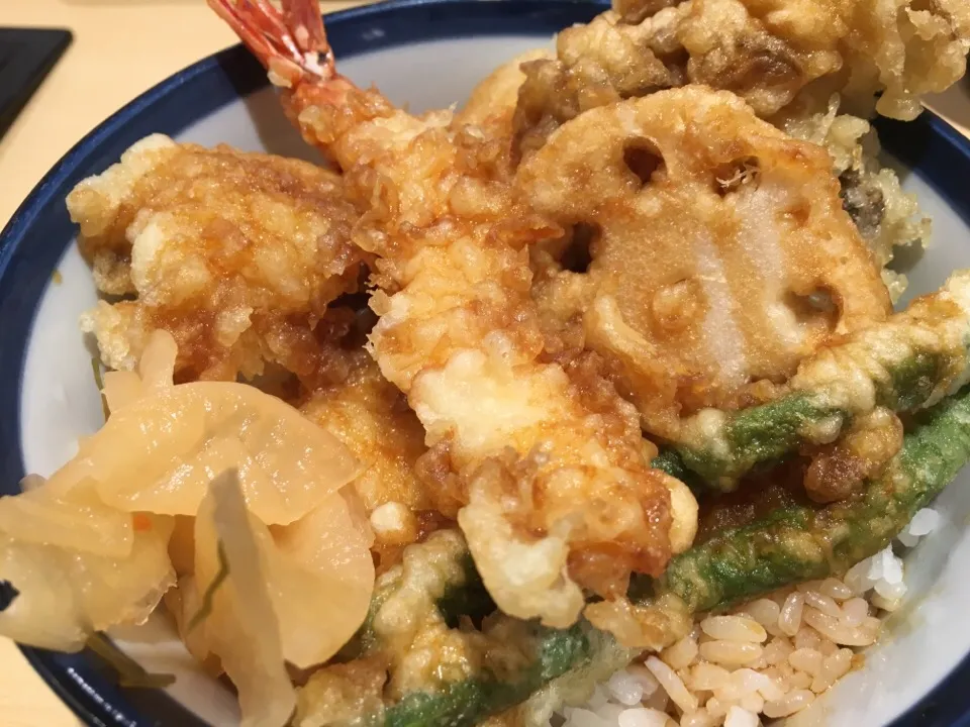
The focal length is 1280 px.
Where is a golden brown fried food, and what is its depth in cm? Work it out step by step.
Position in the image: (700, 246)
Opposite edges: (555, 134), (821, 343)
Size in the image = sqrt((821 - 555)^2 + (343 - 134)^2) = 338 px
Real size: about 5.6 cm
Depth = focal length * real size / size in the image = 1280 * 5.6 / 338 = 21.2 cm
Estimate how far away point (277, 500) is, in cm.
19.0
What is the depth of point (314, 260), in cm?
22.3
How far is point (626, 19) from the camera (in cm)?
23.1
